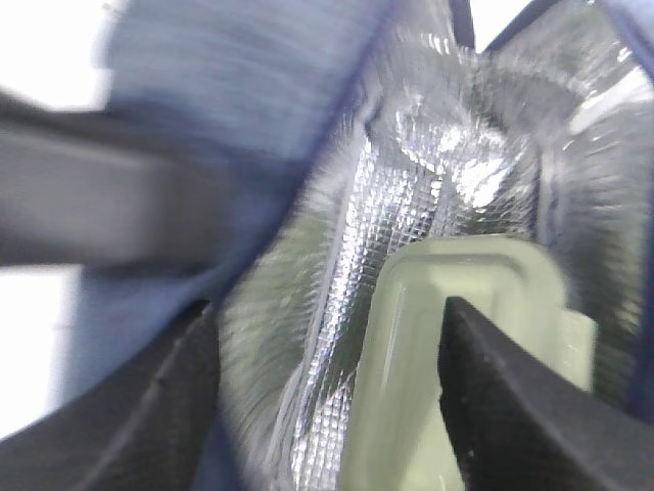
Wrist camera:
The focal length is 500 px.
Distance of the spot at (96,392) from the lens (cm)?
7.9 cm
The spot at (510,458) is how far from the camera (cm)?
7.7 cm
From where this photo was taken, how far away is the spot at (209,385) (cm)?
11.2 cm
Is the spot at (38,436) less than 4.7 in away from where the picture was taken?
Yes
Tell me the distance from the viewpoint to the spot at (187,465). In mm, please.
98 mm
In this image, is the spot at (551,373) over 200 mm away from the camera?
No
